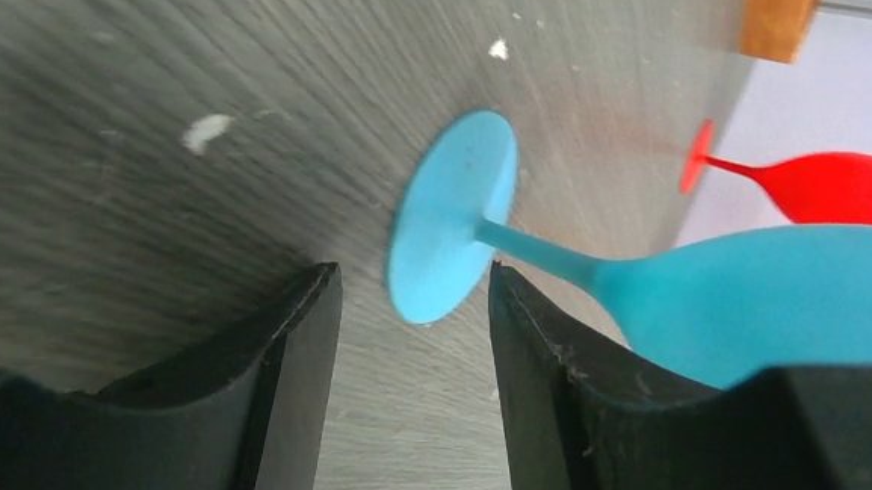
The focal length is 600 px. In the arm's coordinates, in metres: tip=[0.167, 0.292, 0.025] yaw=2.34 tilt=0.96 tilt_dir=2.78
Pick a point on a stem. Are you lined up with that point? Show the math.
Stem: at (567, 263)
Where the gripper would land if lowered straight down: (354, 251)
Offset right in the image ~ 0.045 m
Offset up in the image ~ -0.011 m
Image right, in the arm's axes = (cos(yaw), sin(yaw)) = (cos(2.34), sin(2.34)) = (-0.696, 0.718)
Image up, in the arm's axes = (-sin(yaw), cos(yaw)) = (-0.718, -0.696)
Move = offset right * image right + offset up * image up = 0.045 * (-0.696, 0.718) + (-0.011) * (-0.718, -0.696) = (-0.023, 0.040) m
Goal = tip + move = (0.167, 0.292) + (-0.023, 0.040) = (0.144, 0.332) m
Distance to move = sqrt((-0.023)**2 + 0.040**2) = 0.046 m
Lined up (within 0.02 m)? 0.046 >= 0.02, so no
